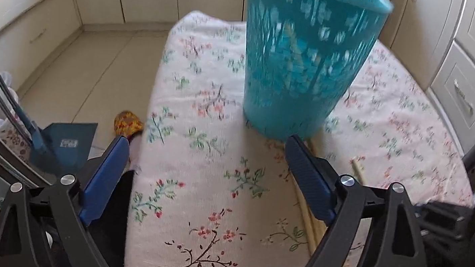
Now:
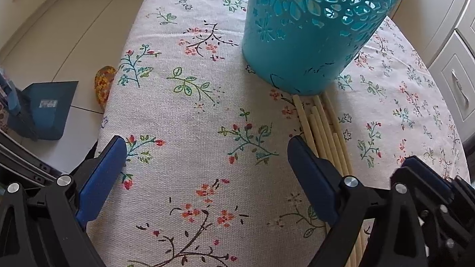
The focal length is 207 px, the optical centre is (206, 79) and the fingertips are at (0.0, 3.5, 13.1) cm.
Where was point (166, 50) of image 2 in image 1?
[182, 112]
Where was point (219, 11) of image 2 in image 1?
[224, 72]
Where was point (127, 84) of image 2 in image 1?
[154, 141]
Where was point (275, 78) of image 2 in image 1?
[268, 131]
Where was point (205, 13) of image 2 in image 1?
[212, 76]
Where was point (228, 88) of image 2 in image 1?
[231, 141]
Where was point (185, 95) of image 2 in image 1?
[199, 149]
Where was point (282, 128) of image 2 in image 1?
[274, 170]
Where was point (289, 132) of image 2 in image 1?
[279, 172]
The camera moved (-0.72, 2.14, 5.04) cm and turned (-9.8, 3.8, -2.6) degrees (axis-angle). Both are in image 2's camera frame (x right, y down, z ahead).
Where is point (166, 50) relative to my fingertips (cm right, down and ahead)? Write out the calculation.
Same point in image 1: (182, 112)
Lens distortion: small
Corrected for the turn = (182, 112) rotated by (9.8, -3.8, 2.6) degrees = (168, 75)
Shift in y = 75 - 50 = 25 px
Pixels from centre = 75 - 79 = -4 px
Depth = (focal length × move down - pixels from centre × move ahead) / shift = (207 × 2.14 - (-4) × 5.04) / 25 = (442.98 - (-20.16)) / 25 = 463.14 / 25 = 18.5 cm
Right of the camera = (x - centre x) × depth / focal length = (166 - 206) × 18.5 / 207 = -3.6 cm
Down from the camera = (y - centre y) × depth / focal length = (50 - 79) × 18.5 / 207 = -2.6 cm
From the fingertips = (right, down, depth) - fingertips = (-3.6, -2.6, 18.5) - (0.0, 3.5, 13.1) = (-3.6, -6.1, 5.4) cm
Between the fingers? no
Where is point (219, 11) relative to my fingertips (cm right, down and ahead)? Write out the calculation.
Same point in image 1: (224, 72)
Lens distortion: too large to triangulate
Estimated depth ≈ 22.7 cm
Right of the camera ≈ 1.6 cm
Down from the camera ≈ -7.9 cm
From the fingertips = (right, down, depth) - fingertips = (1.6, -7.9, 22.7) - (0.0, 3.5, 13.1) = (1.6, -11.4, 9.6) cm
Between the fingers? no
